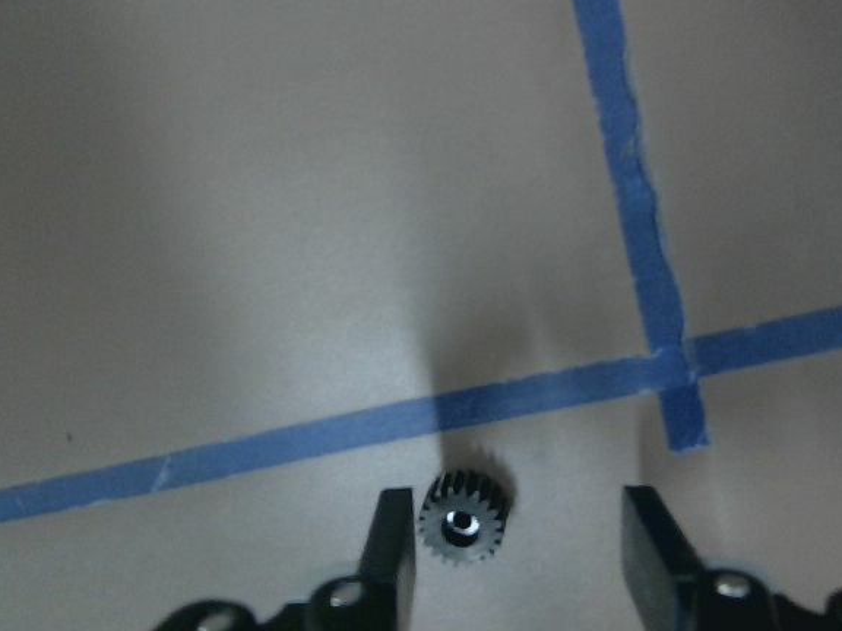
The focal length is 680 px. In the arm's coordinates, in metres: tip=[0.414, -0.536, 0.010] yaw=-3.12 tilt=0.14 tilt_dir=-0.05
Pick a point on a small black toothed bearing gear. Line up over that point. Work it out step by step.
Small black toothed bearing gear: at (465, 510)
Where the gripper would land: (520, 497)
Error right in the image: about -0.013 m
Error up in the image: about 0.000 m
Image right, in the arm's axes = (cos(yaw), sin(yaw)) = (cos(-3.12), sin(-3.12)) = (-1.000, -0.022)
Image up, in the arm's axes = (-sin(yaw), cos(yaw)) = (0.022, -1.000)
Move = error right * image right + error up * image up = -0.013 * (-1.000, -0.022) + 0.000 * (0.022, -1.000) = (0.013, 0.000) m
Target = tip + move = (0.414, -0.536) + (0.013, 0.000) = (0.427, -0.536) m
Length of the move = sqrt(0.013^2 + 0.000^2) = 0.013 m
Lined up already (within 0.02 m)? 0.013 < 0.02, so yes
